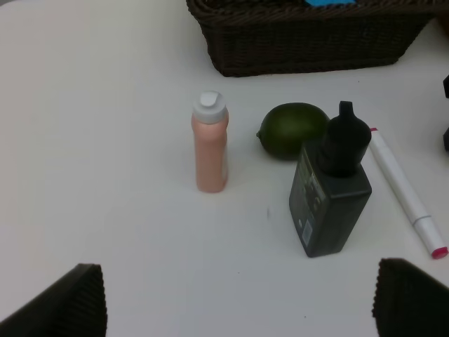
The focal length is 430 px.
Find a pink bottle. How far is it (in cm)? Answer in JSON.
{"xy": [211, 147], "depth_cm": 37.7}
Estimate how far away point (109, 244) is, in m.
0.400
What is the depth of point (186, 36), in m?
0.594
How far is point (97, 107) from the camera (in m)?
0.509
